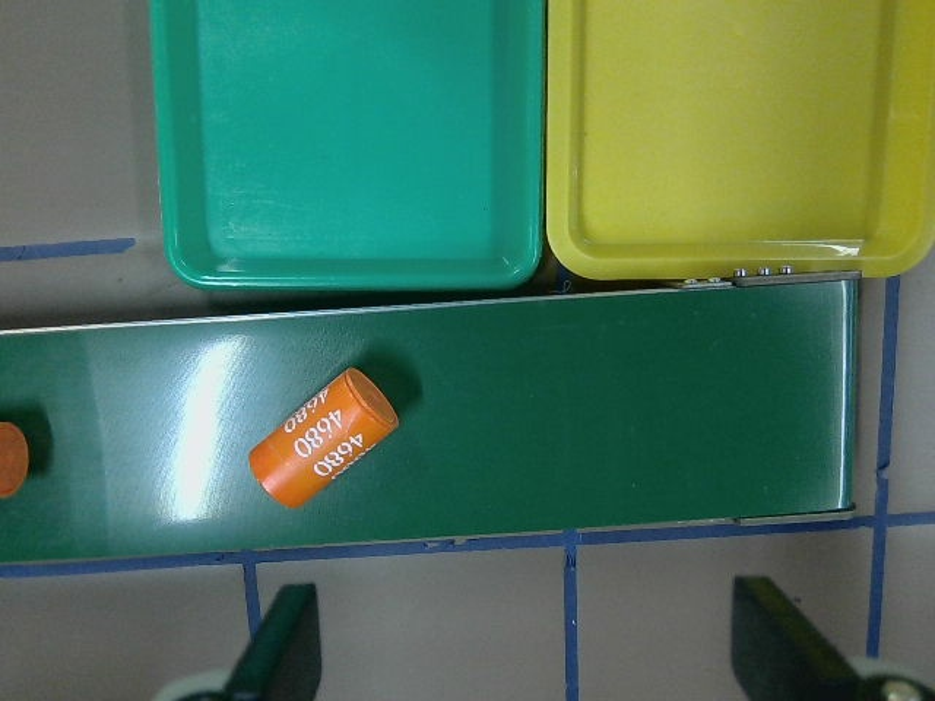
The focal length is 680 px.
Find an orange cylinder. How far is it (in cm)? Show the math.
Pixel: (348, 416)
Endpoints: (265, 487), (379, 391)
Apparent size = sqrt((379 - 265)**2 + (487 - 391)**2) = 149 px
Actual size ~ 8.8 cm
Distance from the camera = focal length * actual size / apparent size = 680 * 8.8 / 149 = 40.2 cm
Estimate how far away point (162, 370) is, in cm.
42.3
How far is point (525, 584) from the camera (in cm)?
51.7
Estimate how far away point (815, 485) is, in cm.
43.3
